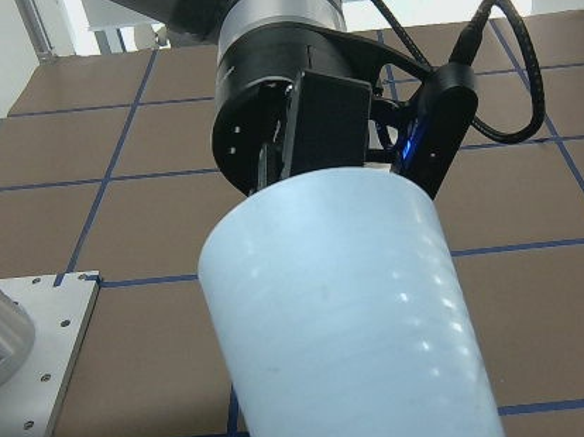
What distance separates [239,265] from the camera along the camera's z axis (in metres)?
0.200

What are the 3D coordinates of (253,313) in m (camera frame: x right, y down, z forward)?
(-0.011, 0.028, 0.192)

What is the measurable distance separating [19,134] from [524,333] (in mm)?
937

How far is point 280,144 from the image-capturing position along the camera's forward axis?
0.283m

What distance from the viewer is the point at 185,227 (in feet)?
3.097

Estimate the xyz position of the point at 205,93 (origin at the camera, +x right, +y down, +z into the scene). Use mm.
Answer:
(-161, -233, 1249)

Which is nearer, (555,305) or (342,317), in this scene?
(342,317)

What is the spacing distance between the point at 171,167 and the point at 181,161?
19 millimetres

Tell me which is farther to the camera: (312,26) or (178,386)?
(178,386)

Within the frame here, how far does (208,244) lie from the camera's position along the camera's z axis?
0.215 m

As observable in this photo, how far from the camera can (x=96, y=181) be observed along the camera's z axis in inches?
41.97

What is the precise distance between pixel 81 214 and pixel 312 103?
32.43 inches

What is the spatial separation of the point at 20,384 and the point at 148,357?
0.137 meters

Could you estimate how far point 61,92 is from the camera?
4.347ft

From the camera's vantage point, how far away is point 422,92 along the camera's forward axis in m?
0.341

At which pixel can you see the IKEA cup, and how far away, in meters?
[351, 364], 0.171 meters

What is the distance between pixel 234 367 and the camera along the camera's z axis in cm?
19.7

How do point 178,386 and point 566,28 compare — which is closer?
point 178,386
